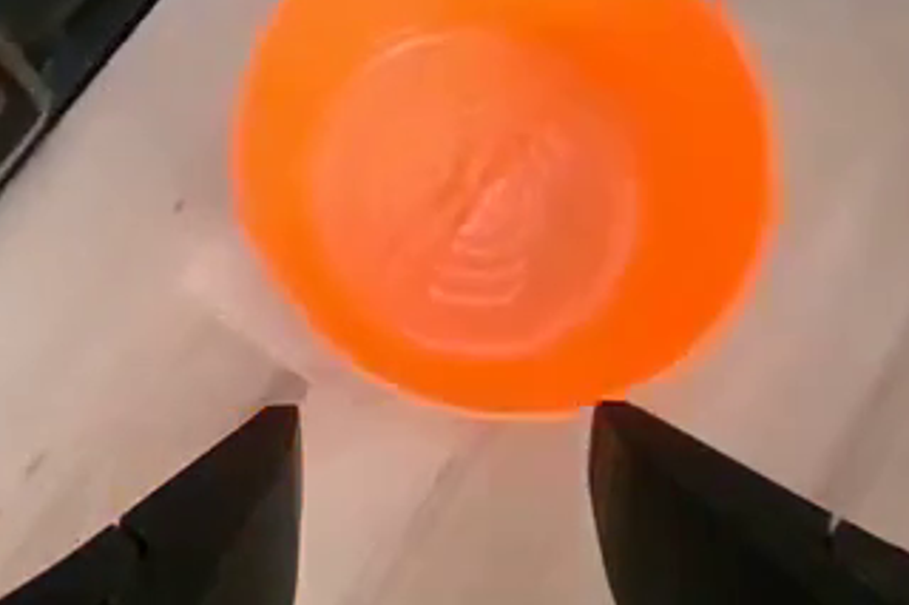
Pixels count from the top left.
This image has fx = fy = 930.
Robot, is the orange bowl at pixel column 507, row 166 under 10 cm from your finger tips? Answer: No.
